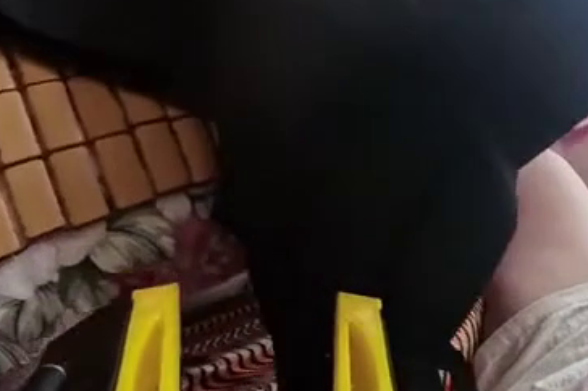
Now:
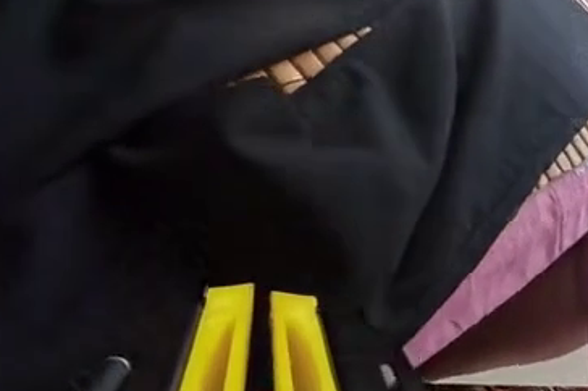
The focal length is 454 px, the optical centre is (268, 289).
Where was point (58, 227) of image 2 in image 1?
[36, 7]
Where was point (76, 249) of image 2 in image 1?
[49, 30]
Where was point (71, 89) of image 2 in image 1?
out of view
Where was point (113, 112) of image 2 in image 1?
out of view
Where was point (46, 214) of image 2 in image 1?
out of view
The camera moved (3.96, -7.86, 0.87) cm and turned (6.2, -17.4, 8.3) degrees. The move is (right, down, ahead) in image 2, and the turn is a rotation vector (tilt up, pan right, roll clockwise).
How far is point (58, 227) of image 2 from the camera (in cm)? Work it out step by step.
Match in image 1: (36, 7)
Lens distortion: too large to triangulate
Depth ~ 23.7 cm
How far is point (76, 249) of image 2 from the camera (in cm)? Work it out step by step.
Match in image 1: (49, 30)
Lens distortion: too large to triangulate
Depth ~ 23.7 cm
